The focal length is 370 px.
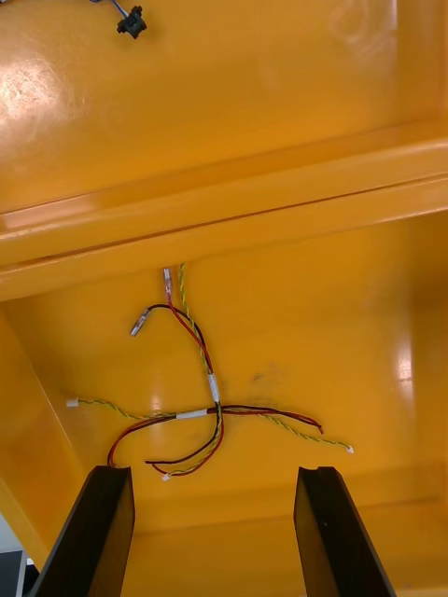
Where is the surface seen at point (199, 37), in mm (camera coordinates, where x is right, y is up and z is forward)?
(-9, 133, 186)

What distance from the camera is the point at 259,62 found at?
190 millimetres

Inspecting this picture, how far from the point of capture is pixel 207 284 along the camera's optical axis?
24.0 centimetres

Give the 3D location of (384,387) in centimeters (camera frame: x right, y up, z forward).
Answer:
(12.3, -6.6, 26.8)

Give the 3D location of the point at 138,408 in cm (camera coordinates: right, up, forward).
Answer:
(-5.9, -8.4, 28.1)

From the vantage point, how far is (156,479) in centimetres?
31.1

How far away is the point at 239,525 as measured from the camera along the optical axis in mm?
328

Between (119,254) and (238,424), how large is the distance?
177 mm

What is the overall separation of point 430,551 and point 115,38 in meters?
0.40

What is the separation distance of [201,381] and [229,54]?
0.20m

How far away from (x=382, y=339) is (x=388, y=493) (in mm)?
154

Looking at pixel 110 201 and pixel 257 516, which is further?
pixel 257 516

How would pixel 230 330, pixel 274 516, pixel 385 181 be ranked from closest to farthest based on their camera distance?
pixel 385 181
pixel 230 330
pixel 274 516

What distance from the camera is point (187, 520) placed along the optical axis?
0.33m

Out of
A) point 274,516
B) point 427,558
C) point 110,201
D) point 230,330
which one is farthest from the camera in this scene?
point 274,516

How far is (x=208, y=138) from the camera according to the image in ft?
0.67

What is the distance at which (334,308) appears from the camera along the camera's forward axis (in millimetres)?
244

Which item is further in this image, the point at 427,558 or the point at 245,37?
the point at 427,558

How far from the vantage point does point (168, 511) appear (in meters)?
0.33

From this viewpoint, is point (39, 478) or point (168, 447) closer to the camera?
point (39, 478)

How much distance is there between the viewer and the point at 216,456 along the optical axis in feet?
0.98

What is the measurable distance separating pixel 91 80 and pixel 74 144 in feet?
0.11

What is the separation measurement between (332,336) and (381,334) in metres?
0.03
